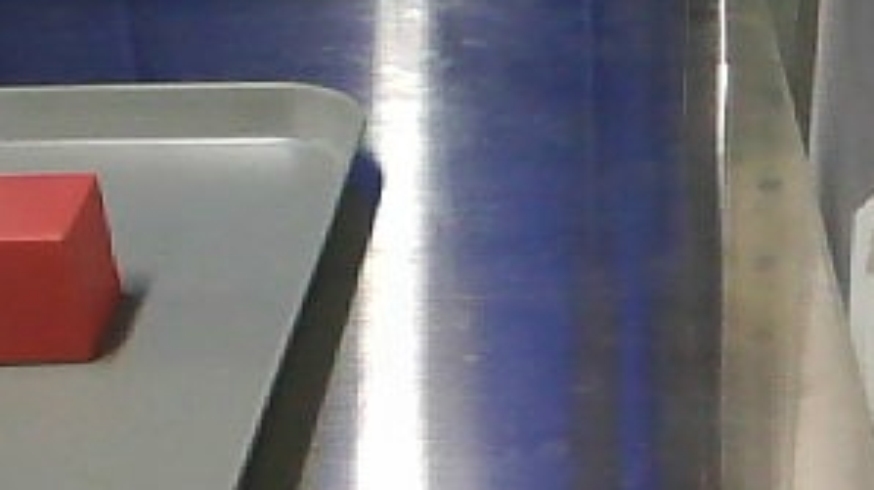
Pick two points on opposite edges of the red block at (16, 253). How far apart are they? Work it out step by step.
Physical size: about 4.6 cm
Edge pixels: (14, 178), (21, 363)
Size in pixels = sqrt((21 - 14)^2 + (363 - 178)^2) = 185 px
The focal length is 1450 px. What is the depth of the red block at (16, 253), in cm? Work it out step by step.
Depth = focal length * physical size / size in pixels = 1450 * 4.6 / 185 = 36.1 cm
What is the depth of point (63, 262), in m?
0.35
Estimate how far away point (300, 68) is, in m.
0.53
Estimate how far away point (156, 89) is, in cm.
46.9
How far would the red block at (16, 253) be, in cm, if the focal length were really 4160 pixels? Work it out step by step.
Depth = focal length * physical size / size in pixels = 4160 * 4.6 / 185 = 103.4 cm
